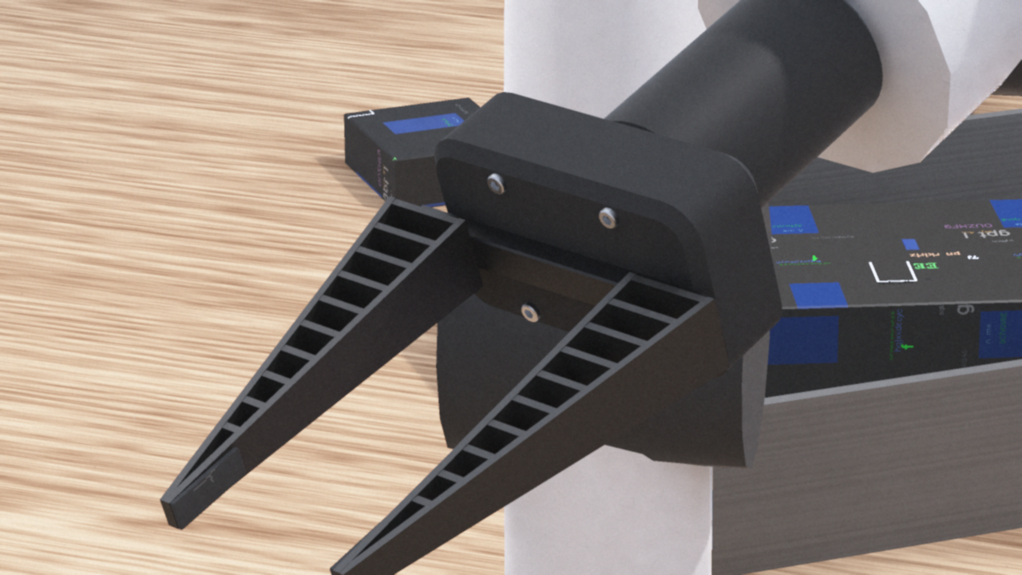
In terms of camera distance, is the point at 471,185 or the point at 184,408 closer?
the point at 471,185

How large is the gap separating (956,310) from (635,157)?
80.3 cm

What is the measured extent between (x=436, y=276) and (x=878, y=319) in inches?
30.92

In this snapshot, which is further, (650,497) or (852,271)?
(852,271)

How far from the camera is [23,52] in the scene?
216.6 cm

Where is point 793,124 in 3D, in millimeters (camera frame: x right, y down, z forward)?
(67, -39, 861)

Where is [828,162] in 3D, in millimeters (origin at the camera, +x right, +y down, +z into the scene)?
(156, -61, 1786)

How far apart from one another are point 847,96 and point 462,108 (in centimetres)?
110.3

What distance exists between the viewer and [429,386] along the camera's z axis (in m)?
1.69

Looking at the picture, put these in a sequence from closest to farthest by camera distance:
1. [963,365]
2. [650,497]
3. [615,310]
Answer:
1. [615,310]
2. [650,497]
3. [963,365]

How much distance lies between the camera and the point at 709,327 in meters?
0.81

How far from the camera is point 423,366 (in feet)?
5.61

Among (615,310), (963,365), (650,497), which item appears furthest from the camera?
(963,365)

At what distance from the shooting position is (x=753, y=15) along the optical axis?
873 mm

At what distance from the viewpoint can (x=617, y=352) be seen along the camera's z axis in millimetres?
804

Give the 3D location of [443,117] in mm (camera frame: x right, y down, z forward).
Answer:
(-36, -91, 1955)

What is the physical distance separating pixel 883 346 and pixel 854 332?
0.049 ft

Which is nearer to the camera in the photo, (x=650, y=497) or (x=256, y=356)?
(x=650, y=497)

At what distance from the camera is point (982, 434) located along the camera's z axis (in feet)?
4.97

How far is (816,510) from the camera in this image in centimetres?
150.0

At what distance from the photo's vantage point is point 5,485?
1.59m

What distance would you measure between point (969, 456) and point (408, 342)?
2.324ft

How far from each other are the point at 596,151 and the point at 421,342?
0.91 meters
